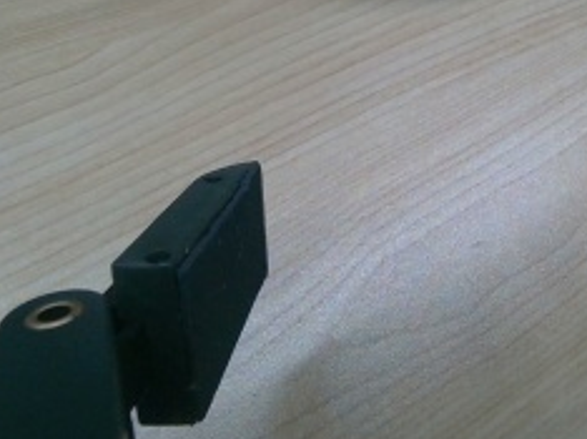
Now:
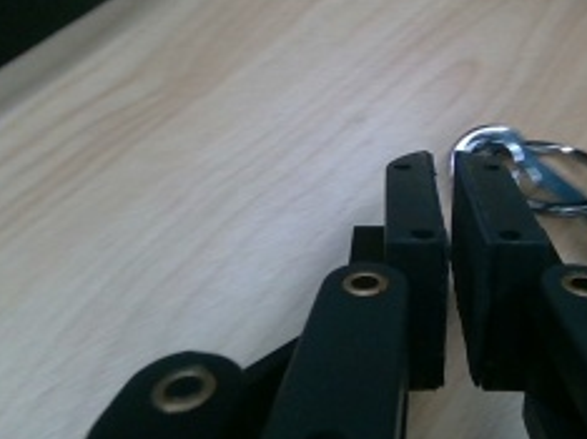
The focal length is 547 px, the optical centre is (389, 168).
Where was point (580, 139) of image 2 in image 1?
out of view
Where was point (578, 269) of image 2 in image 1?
on the gripper
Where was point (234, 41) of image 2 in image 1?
out of view
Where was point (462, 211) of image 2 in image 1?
on the gripper
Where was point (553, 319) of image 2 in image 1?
on the gripper
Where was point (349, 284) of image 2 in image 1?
on the gripper
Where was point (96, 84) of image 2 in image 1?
out of view
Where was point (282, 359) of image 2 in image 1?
on the gripper
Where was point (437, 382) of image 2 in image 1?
on the gripper
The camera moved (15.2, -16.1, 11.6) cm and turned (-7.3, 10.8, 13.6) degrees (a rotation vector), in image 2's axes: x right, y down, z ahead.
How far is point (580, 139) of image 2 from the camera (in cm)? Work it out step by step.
Same point in image 1: out of view, so can't triangulate
Depth by eye ≈ 13.5 cm
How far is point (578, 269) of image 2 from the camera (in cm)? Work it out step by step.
Same point in image 1: it moves with the camera, so can't triangulate
Depth by eye ≈ 7.2 cm
